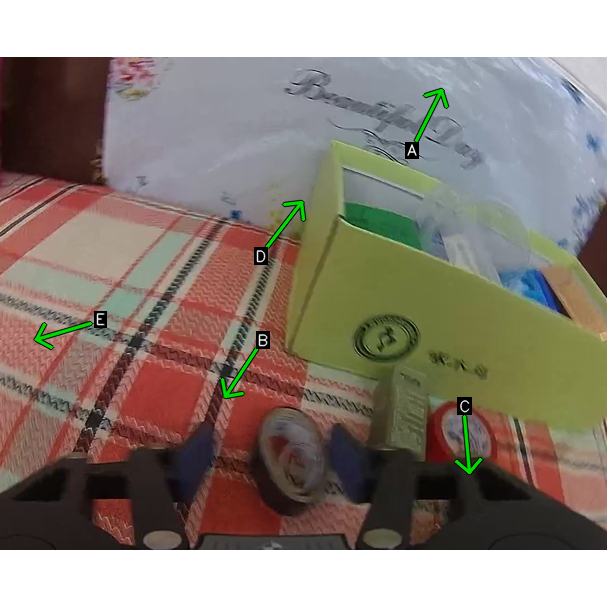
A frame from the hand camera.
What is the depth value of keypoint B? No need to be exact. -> 17 centimetres.
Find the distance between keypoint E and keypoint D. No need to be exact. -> 24 centimetres.
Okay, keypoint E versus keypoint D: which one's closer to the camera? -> Keypoint E.
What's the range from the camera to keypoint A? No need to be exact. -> 25 centimetres.
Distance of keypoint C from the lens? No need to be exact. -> 8 centimetres.
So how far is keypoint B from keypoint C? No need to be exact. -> 12 centimetres.
